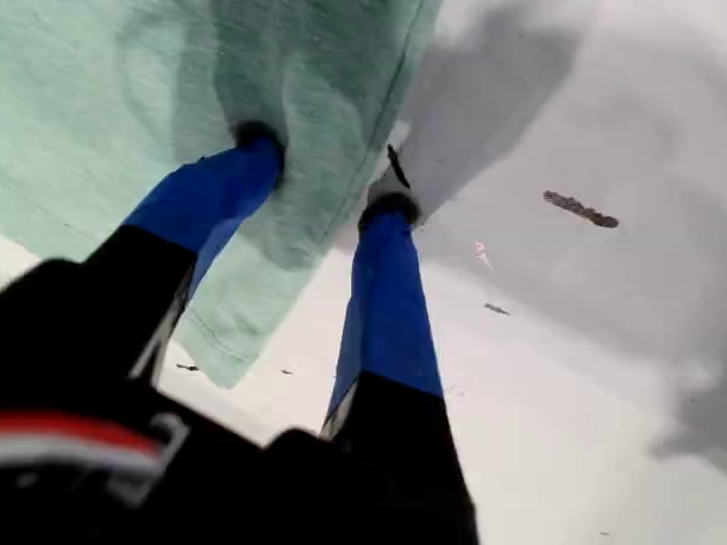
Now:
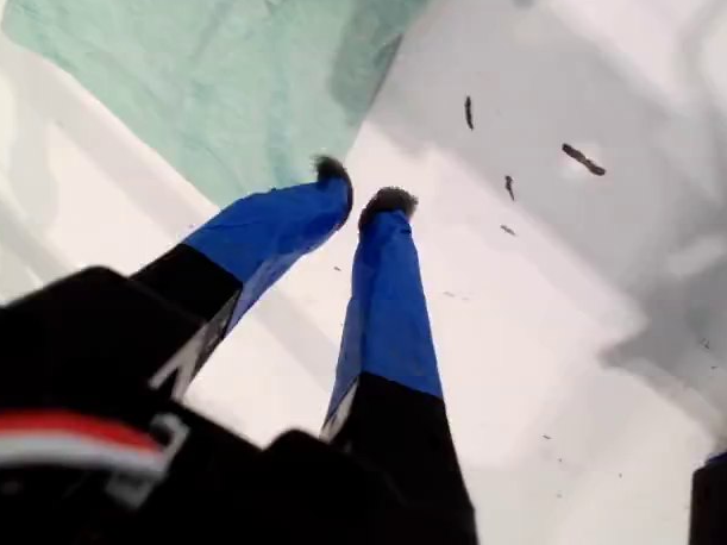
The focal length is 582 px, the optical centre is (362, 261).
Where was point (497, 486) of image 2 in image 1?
out of view
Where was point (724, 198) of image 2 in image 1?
out of view
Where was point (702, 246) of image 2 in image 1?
out of view
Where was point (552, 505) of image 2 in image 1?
out of view
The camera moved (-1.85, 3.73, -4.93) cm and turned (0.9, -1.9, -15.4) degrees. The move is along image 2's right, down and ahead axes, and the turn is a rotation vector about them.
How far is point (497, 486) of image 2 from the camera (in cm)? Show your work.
Same point in image 1: out of view, so can't triangulate
Depth by eye ≈ 27.0 cm
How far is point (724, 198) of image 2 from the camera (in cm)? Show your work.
Same point in image 1: out of view, so can't triangulate
Depth by eye ≈ 16.7 cm
